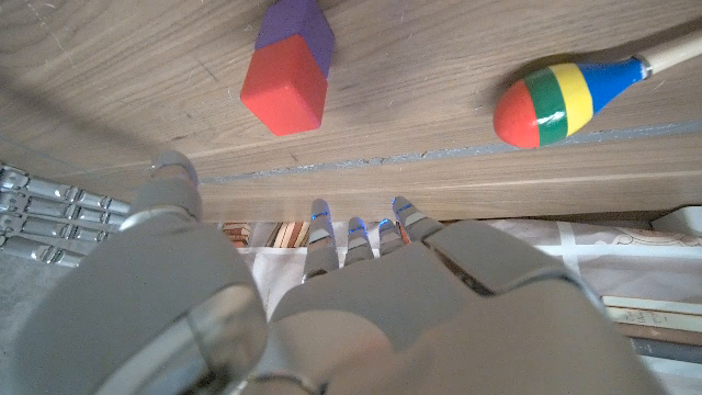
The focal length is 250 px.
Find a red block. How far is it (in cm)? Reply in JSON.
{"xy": [286, 93], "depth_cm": 15.0}
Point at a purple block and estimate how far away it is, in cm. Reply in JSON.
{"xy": [293, 26], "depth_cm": 16.1}
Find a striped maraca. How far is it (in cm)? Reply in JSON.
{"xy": [550, 99], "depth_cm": 18.1}
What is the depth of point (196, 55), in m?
0.236
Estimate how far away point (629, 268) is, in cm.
38.2
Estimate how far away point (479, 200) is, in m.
0.435
